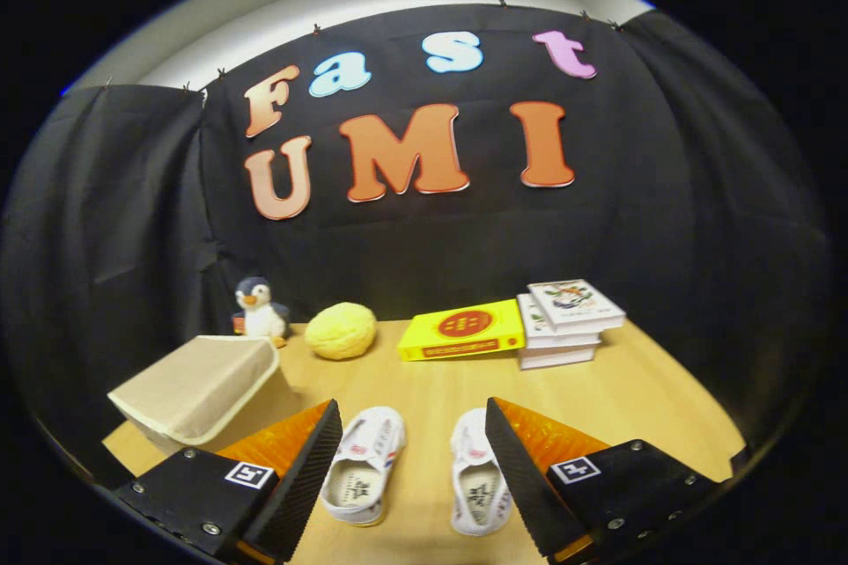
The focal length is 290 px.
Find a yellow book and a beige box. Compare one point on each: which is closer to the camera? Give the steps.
Yellow book: pixel (470, 330), depth ≈ 61.8 cm
Beige box: pixel (180, 399), depth ≈ 24.1 cm
Compare the depths: 24.1 < 61.8
Closer to the camera: beige box
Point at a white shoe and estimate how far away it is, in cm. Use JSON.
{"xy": [372, 462], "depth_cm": 27.2}
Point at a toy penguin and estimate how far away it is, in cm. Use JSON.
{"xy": [267, 315], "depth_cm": 72.7}
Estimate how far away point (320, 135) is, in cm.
79.6
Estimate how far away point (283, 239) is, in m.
0.951
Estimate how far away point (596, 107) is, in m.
0.580
